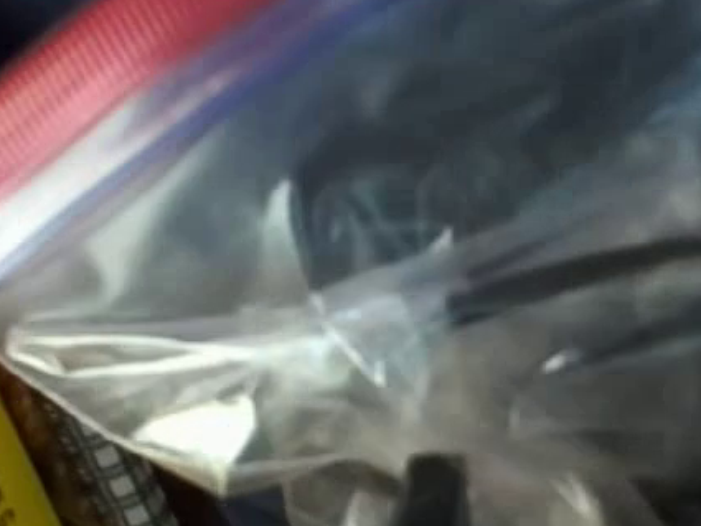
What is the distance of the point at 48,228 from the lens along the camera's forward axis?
0.19 metres

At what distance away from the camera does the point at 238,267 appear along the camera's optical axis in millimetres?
192

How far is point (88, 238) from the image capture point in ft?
0.64

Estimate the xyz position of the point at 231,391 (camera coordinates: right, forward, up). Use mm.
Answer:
(-18, 198, -21)

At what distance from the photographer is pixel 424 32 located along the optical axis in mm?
173

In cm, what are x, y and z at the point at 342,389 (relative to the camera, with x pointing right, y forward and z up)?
(-0.1, 19.1, -2.0)

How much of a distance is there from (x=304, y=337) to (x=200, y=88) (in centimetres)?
3.9

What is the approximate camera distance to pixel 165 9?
179 millimetres

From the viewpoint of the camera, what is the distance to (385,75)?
0.18m

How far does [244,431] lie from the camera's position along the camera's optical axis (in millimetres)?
200

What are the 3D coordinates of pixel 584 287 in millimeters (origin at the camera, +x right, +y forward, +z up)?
(35, 178, -3)

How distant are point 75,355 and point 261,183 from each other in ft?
0.14

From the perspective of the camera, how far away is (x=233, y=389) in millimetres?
198

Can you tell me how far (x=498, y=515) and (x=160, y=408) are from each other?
5.7cm

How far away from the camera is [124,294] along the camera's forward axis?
0.20 m

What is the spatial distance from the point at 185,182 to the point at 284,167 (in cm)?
1.5
